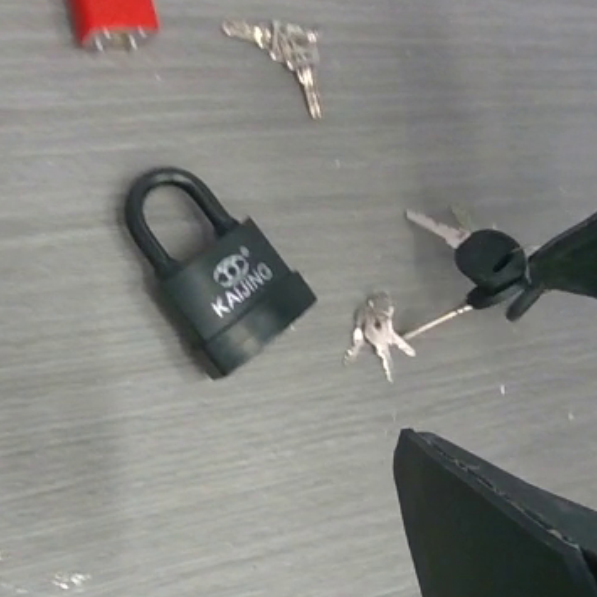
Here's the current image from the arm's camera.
<question>Suppose the black padlock gets packed so it sits right over the small silvery key seen at <377, 337>. In the photo, does the black padlock move right or left? Answer in JSON.</question>
<answer>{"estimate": "right"}</answer>
<question>If this photo were mirrored top-to-bottom, would the black padlock appear on the right or left of the small silvery key seen at <377, 337>? Answer in JSON.</question>
<answer>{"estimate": "left"}</answer>
